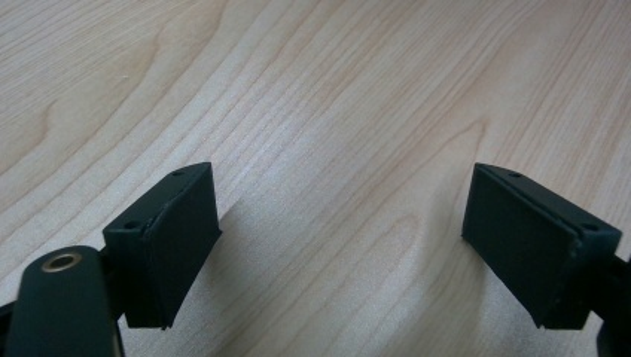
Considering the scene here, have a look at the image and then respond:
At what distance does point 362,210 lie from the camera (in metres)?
0.106

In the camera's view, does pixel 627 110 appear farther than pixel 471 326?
Yes

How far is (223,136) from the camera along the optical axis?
119 mm

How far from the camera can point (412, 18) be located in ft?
0.484

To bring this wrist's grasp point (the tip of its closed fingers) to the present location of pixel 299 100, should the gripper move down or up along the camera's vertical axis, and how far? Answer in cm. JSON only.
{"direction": "up", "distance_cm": 3.3}

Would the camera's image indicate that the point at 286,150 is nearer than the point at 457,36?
Yes

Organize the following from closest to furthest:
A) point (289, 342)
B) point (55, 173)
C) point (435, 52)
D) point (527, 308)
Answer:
point (527, 308) < point (289, 342) < point (55, 173) < point (435, 52)

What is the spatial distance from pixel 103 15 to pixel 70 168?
0.267 feet

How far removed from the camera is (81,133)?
11.9 cm

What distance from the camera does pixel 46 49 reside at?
138mm

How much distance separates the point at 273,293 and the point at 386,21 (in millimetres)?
126

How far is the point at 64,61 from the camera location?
13.5 centimetres

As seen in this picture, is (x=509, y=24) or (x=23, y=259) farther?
(x=509, y=24)

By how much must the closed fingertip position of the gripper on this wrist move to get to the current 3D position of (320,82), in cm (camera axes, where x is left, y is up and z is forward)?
(0.8, 4.1, 1.9)

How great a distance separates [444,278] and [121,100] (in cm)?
13.3

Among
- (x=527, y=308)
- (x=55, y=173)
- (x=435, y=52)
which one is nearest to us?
(x=527, y=308)

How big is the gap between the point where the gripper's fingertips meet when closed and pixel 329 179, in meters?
0.005

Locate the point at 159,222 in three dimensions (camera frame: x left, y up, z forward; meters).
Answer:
(0.031, -0.009, 0.063)

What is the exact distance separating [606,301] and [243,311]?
0.269 ft

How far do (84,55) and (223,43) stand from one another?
0.059 m

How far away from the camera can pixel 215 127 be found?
0.395ft

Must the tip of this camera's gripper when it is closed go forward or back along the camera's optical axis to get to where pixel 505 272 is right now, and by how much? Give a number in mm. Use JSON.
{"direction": "back", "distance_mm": 37}

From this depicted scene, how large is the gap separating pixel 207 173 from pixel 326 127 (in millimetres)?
51

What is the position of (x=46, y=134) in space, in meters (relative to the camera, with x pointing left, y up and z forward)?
(0.100, 0.016, 0.119)

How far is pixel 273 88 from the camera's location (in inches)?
5.07

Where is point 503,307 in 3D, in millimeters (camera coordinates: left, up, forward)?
(-55, -37, 93)

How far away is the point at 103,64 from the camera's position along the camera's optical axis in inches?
5.29
